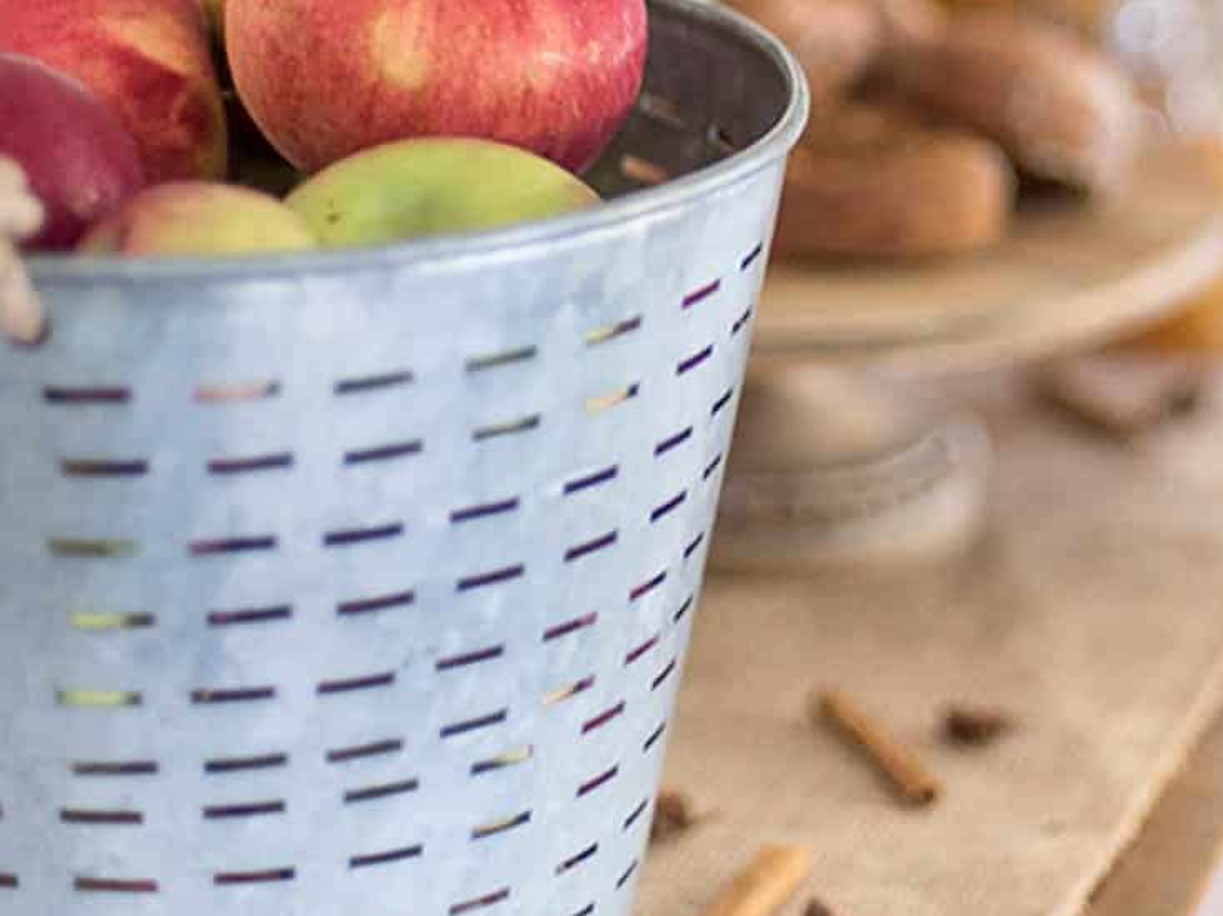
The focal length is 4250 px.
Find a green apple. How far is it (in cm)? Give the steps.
Position in the image: (434, 192)
Edges: (287, 204), (584, 182)
Span in pixels = sqrt((584 - 287)**2 + (204 - 182)**2) = 298 px
Actual span ~ 5.7 cm
Depth = focal length * actual span / span in pixels = 4250 * 5.7 / 298 = 81.3 cm
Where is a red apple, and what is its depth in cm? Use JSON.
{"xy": [434, 5], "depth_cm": 84.3}
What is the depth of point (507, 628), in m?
0.81
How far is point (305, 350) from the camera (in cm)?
77.8
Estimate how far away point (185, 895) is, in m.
0.81
